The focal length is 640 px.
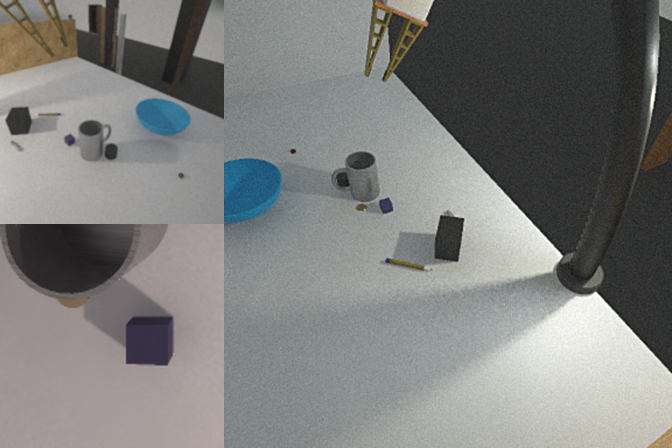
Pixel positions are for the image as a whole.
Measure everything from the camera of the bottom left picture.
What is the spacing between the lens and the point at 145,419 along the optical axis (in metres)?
0.421

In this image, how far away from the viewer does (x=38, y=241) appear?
35.3 centimetres

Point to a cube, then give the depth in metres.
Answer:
[150,339], 0.383 metres

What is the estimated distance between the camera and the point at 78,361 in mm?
421

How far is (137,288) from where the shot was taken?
0.402 meters

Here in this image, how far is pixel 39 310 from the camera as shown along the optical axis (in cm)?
41.8
